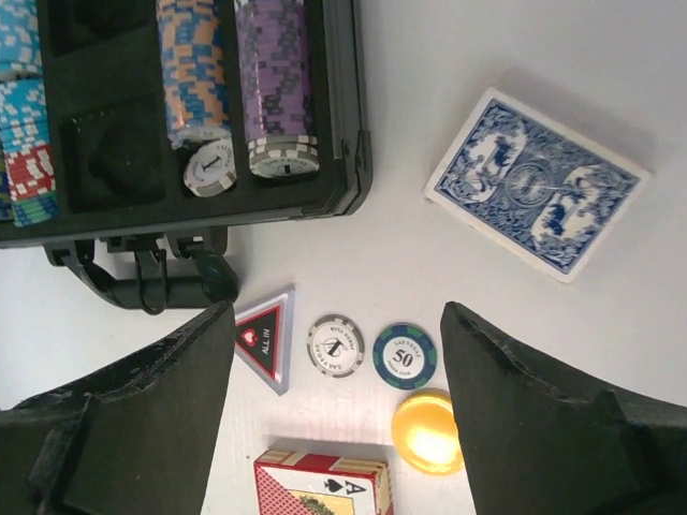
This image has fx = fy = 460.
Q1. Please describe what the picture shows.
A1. A dark two-fingered gripper is positioned above a white surface holding a black case of poker chips, a blue-backed deck of cards, a red and white card box, two loose chips, a triangular "ALL IN" marker and a shiny gold disc.

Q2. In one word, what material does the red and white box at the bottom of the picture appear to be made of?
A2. Cardboard

Q3. which of pixel [620, 279] and pixel [386, 143] does the camera see from farther away
A3. pixel [386, 143]

Q4. What's the camera depth reading for pixel [189, 344]? [centimetres]
A4. around 10.4 cm

Q5. distance from camera to the blue deck at [536, 182]? [centimetres]
A5. around 22.8 cm

Q6. Estimate how far from the lens pixel [634, 414] is. [centimetres]
A6. around 6.3 cm

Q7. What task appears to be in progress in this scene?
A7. The gripper appears to be handling or sorting the pieces of a poker set.

